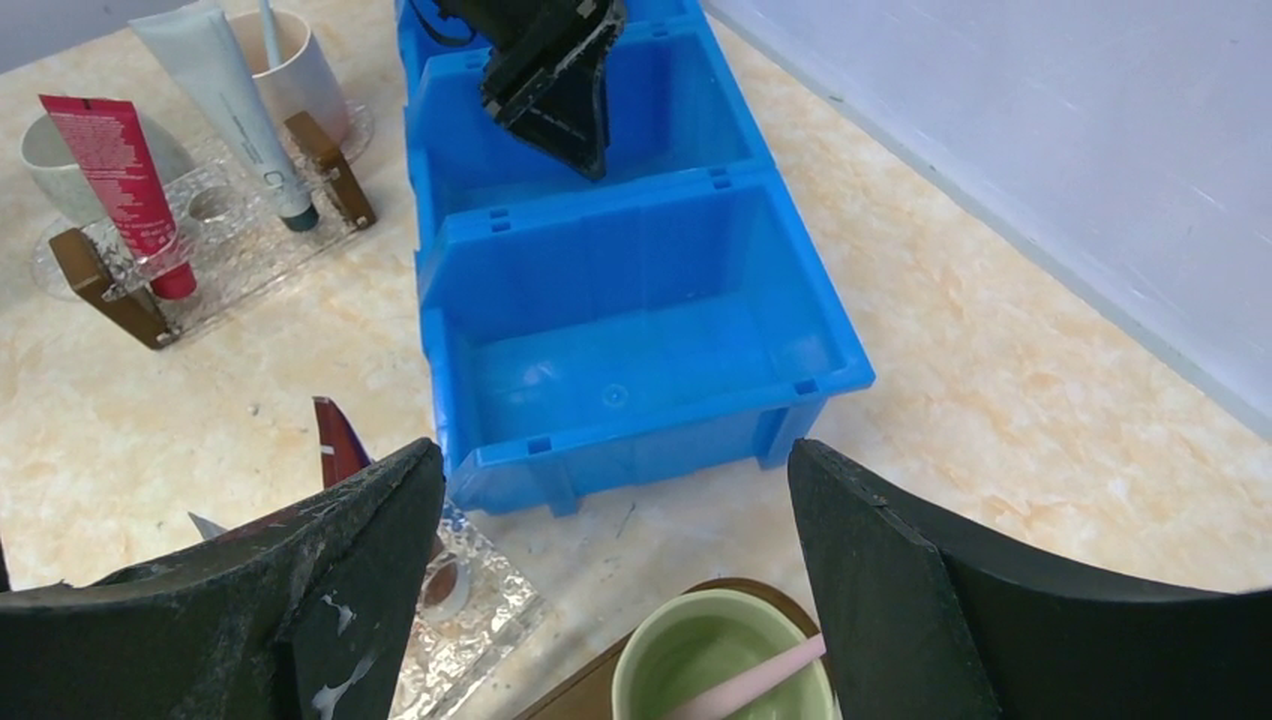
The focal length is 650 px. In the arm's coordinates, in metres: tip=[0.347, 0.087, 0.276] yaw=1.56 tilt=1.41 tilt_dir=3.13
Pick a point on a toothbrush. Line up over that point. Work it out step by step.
Toothbrush: pixel (740, 690)
Spot straight below the gripper: (623, 633)
Gap right in the picture ≈ 0.049 m
Gap up in the picture ≈ -0.037 m
Picture right, in the arm's axes = (cos(yaw), sin(yaw)) = (cos(1.56), sin(1.56)) = (0.011, 1.000)
Picture up, in the arm's axes = (-sin(yaw), cos(yaw)) = (-1.000, 0.011)
Move = gap right · picture right + gap up · picture up = 0.049 · (0.011, 1.000) + (-0.037) · (-1.000, 0.011) = (0.038, 0.049) m
Goal = tip + move = (0.347, 0.087) + (0.038, 0.049) = (0.385, 0.136) m
Length of the move = √(0.038² + 0.049²) = 0.062 m
Lined up to begin with (within 0.02 m)? 0.062 ≥ 0.02, so no
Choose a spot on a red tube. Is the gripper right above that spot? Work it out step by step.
Red tube: pixel (99, 126)
Spot straight below the gripper: (623, 633)
Gap right in the picture ≈ -0.313 m
Gap up in the picture ≈ 0.256 m
Picture right, in the arm's axes = (cos(yaw), sin(yaw)) = (cos(1.56), sin(1.56)) = (0.011, 1.000)
Picture up, in the arm's axes = (-sin(yaw), cos(yaw)) = (-1.000, 0.011)
Move = gap right · picture right + gap up · picture up = -0.313 · (0.011, 1.000) + 0.256 · (-1.000, 0.011) = (-0.259, -0.310) m
Goal = tip + move = (0.347, 0.087) + (-0.259, -0.310) = (0.088, -0.223) m
Length of the move = √((-0.259)² + (-0.310)²) = 0.404 m
Lined up (within 0.02 m)? 0.404 ≥ 0.02, so no
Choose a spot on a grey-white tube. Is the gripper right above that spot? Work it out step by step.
Grey-white tube: pixel (188, 36)
Spot straight below the gripper: (623, 633)
Gap right in the picture ≈ -0.259 m
Gap up in the picture ≈ 0.298 m
Picture right, in the arm's axes = (cos(yaw), sin(yaw)) = (cos(1.56), sin(1.56)) = (0.011, 1.000)
Picture up, in the arm's axes = (-sin(yaw), cos(yaw)) = (-1.000, 0.011)
Move = gap right · picture right + gap up · picture up = -0.259 · (0.011, 1.000) + 0.298 · (-1.000, 0.011) = (-0.301, -0.256) m
Goal = tip + move = (0.347, 0.087) + (-0.301, -0.256) = (0.046, -0.169) m
Length of the move = √((-0.301)² + (-0.256)²) = 0.395 m
Lined up (within 0.02 m)? 0.395 ≥ 0.02, so no
